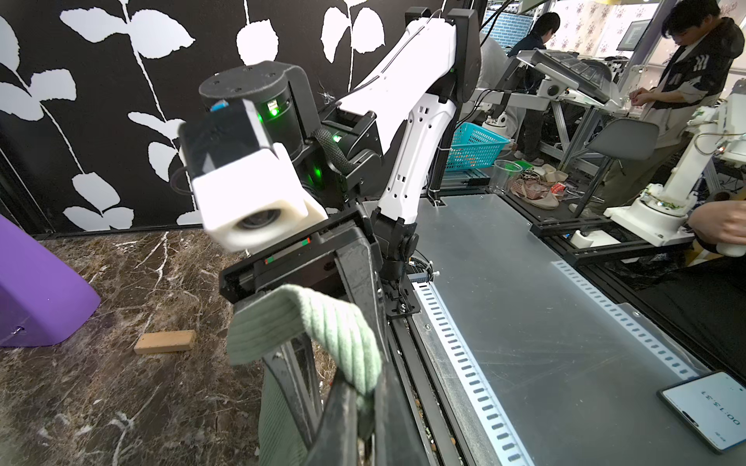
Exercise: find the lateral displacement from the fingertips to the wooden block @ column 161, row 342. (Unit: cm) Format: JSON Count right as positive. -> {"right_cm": -31.1}
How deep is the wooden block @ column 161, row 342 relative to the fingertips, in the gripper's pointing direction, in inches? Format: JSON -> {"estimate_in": 8.6}
